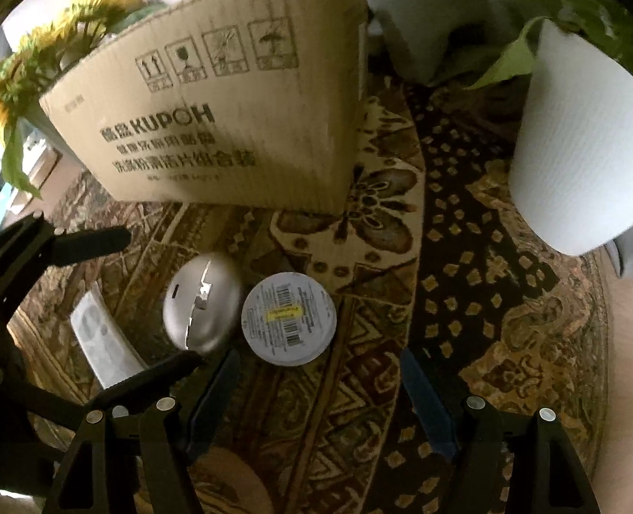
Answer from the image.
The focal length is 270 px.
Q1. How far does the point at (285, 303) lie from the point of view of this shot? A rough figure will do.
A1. Somewhere near 5 in.

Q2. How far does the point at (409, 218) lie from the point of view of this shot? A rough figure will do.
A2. Somewhere near 7 in.

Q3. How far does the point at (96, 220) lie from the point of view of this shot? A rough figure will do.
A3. Somewhere near 9 in.

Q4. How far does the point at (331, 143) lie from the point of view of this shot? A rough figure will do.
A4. Somewhere near 5 in.

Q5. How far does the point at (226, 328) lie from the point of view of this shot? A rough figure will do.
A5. Somewhere near 5 in.

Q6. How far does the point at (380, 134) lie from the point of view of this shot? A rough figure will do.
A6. Somewhere near 9 in.

